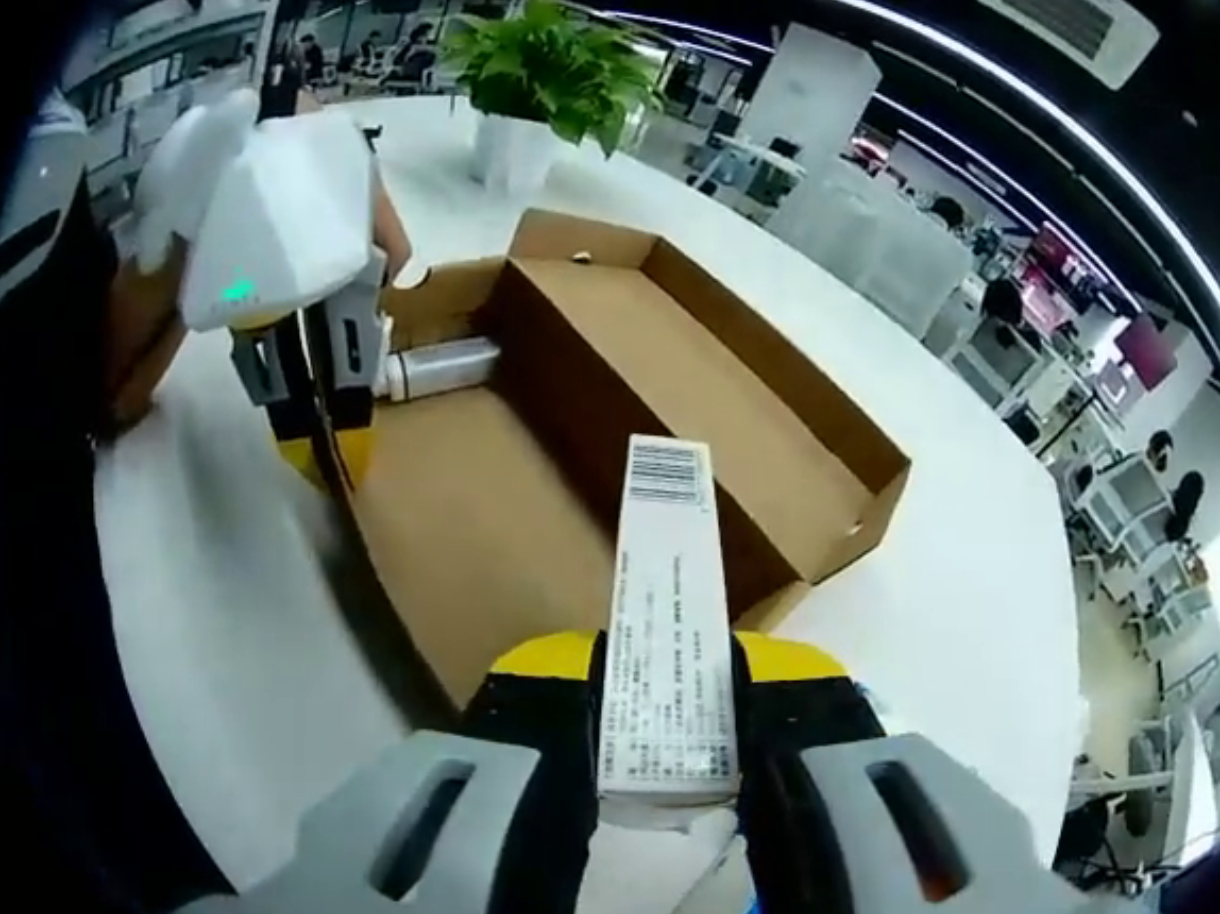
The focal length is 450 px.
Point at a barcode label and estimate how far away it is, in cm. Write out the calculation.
Location: (666, 472)
Opposite edges: (630, 470), (700, 476)
Size in pixels = √((700 - 630)² + (476 - 470)²) = 70 px
True size ≈ 2.2 cm
Distance from the camera = focal length × true size / size in pixels = 450 × 2.2 / 70 = 14.1 cm
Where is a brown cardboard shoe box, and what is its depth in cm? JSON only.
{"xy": [485, 500], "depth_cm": 26.8}
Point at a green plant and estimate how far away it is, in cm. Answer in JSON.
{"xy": [543, 64], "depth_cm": 46.7}
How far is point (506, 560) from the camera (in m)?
0.248
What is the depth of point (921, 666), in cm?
28.2
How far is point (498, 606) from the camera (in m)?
0.227
